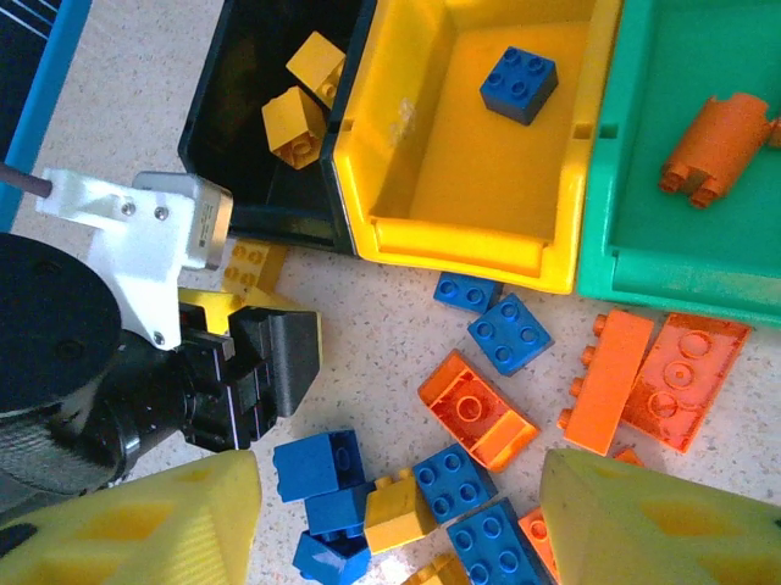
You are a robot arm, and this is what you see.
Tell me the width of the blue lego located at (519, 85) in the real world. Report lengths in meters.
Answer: Roughly 0.036 meters.
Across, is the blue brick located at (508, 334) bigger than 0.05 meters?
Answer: No
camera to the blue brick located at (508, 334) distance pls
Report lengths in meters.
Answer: 0.247 meters.
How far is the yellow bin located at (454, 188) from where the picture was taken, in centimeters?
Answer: About 29.3 centimeters.
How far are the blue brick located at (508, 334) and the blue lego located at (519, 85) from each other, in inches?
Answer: About 5.5 inches apart.
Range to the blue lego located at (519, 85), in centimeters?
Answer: Approximately 26.7 centimeters.
